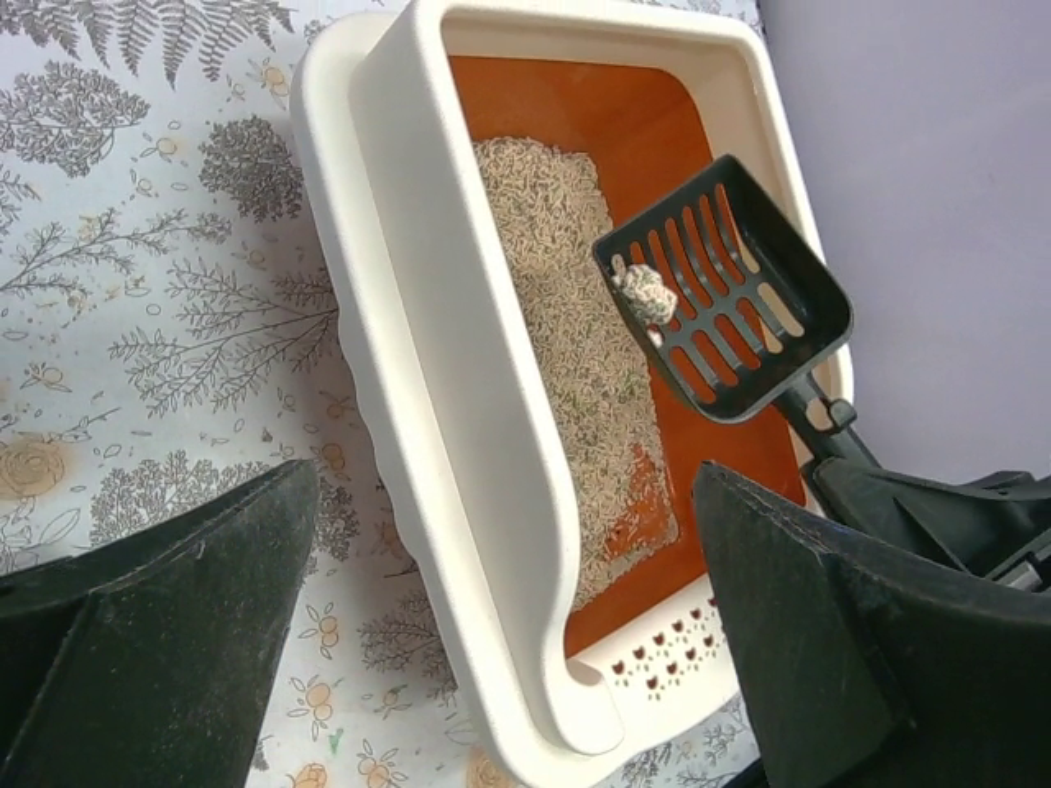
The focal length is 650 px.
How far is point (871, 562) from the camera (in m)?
0.087
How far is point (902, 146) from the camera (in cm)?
63.5
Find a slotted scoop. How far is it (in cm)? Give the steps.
Location: (764, 312)
Opposite edges: (661, 201), (834, 455)
Apparent span = √((834 - 661)² + (455 - 201)²) = 307 px
Actual span ≈ 15.0 cm
Depth = focal length · actual span / apparent span = 650 · 15.0 / 307 = 31.8 cm
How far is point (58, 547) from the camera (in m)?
0.294
